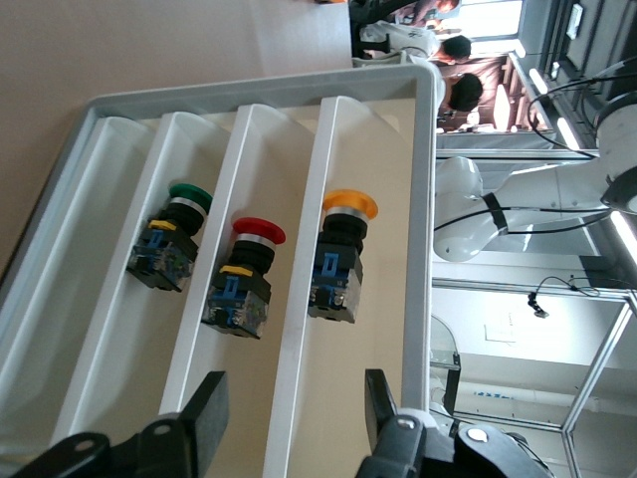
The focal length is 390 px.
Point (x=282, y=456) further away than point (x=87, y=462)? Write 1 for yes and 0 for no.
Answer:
1
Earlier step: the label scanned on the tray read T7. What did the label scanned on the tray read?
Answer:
T7
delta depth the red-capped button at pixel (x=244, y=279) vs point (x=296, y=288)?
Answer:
The red-capped button at pixel (x=244, y=279) is farther from the camera than point (x=296, y=288) by 1.3 inches.
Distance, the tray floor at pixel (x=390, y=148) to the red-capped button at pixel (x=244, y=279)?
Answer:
The distance from the tray floor at pixel (x=390, y=148) to the red-capped button at pixel (x=244, y=279) is 5.4 inches.
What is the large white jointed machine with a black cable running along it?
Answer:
A robot arm
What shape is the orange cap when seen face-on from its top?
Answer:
Round
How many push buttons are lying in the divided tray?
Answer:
Three
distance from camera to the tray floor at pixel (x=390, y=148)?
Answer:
Measured from the camera, the tray floor at pixel (x=390, y=148) is 10.8 inches away.
